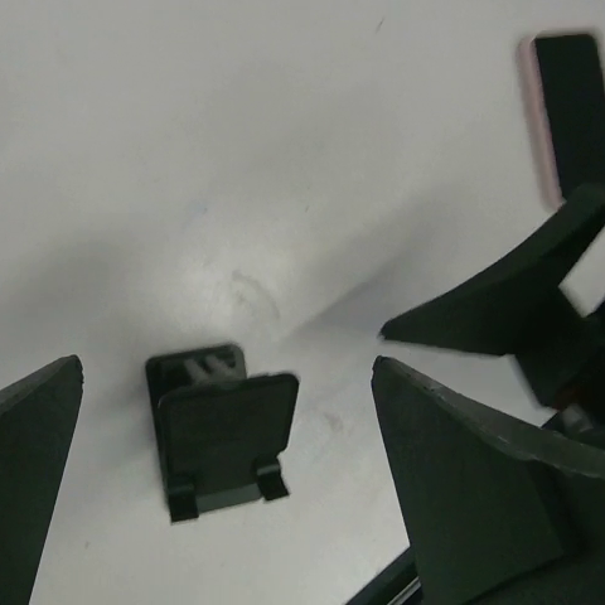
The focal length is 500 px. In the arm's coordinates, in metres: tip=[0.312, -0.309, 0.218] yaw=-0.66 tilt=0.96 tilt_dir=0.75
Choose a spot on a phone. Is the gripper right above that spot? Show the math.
Phone: at (570, 107)
Going straight down, the gripper lands at: (167, 351)
Offset right in the image ≈ 0.337 m
Offset up in the image ≈ 0.205 m
Image right, in the arm's axes = (cos(yaw), sin(yaw)) = (cos(-0.66), sin(-0.66)) = (0.790, -0.613)
Image up, in the arm's axes = (-sin(yaw), cos(yaw)) = (0.613, 0.790)
Move = offset right × image right + offset up × image up = 0.337 × (0.790, -0.613) + 0.205 × (0.613, 0.790) = (0.392, -0.045) m
Target = tip + move = (0.312, -0.309) + (0.392, -0.045) = (0.704, -0.354) m
Distance to move = √(0.392² + (-0.045)²) = 0.395 m
Lined up (within 0.02 m)? 0.395 ≥ 0.02, so no
